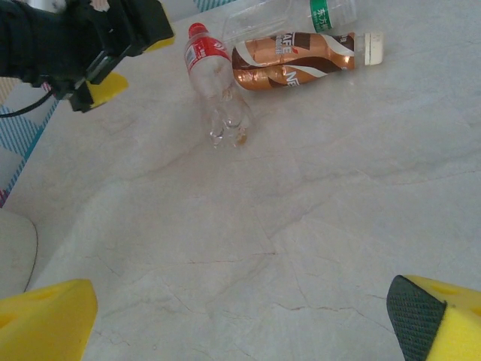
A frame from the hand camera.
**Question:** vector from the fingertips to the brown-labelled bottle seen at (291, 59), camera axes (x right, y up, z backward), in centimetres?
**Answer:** 5.8, 16.8, -22.8

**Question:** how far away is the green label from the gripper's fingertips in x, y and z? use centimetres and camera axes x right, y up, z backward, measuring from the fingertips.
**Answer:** 9.9, 22.8, -24.7

